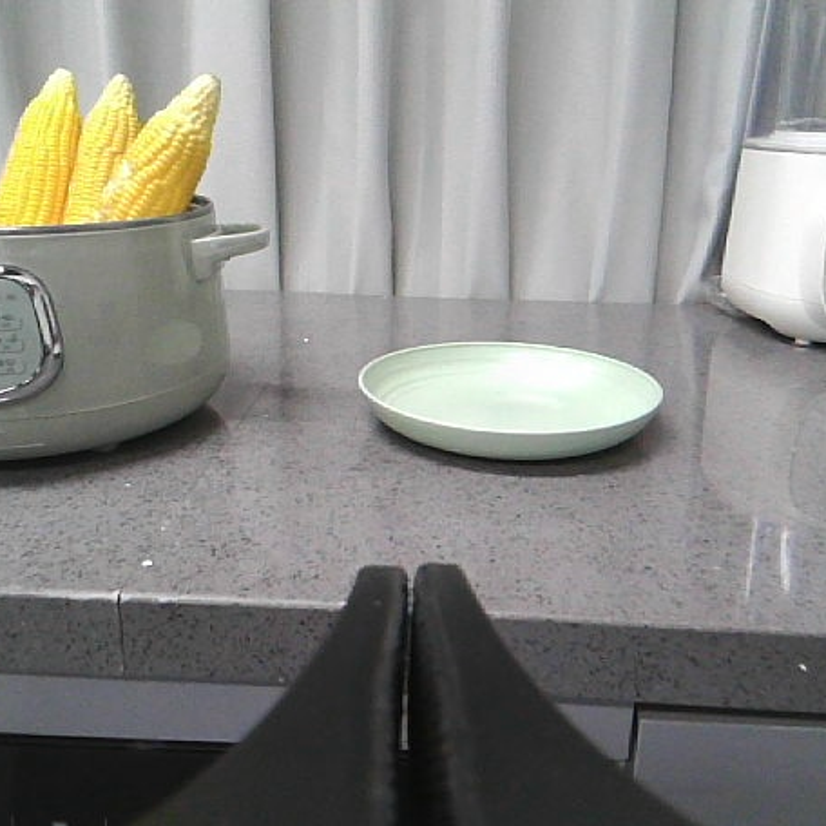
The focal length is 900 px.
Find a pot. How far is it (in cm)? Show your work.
Position in the image: (20, 343)
Edge pixels: (50, 227), (50, 453)
Size in pixels = 453 - 227 = 226 px
Actual size ≈ 12.1 cm
Depth = focal length * actual size / size in pixels = 900 * 12.1 / 226 = 48.2 cm
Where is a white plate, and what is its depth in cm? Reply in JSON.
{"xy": [495, 399], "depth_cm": 62.1}
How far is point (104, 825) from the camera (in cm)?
44.3
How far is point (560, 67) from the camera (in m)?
0.912
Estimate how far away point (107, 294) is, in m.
0.480
